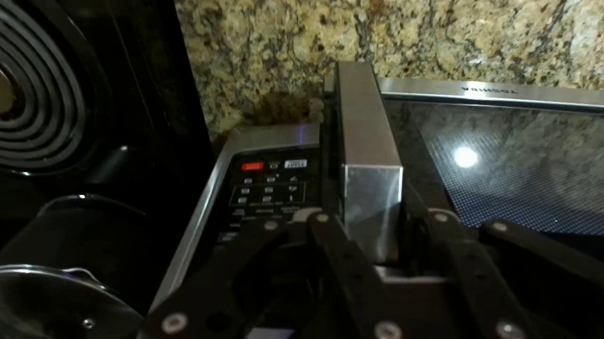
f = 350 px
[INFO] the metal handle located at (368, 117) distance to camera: 179 mm
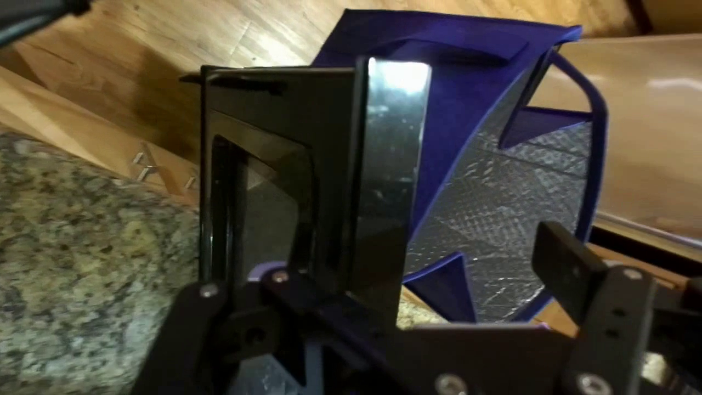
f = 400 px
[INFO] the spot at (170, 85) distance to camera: 1122 mm
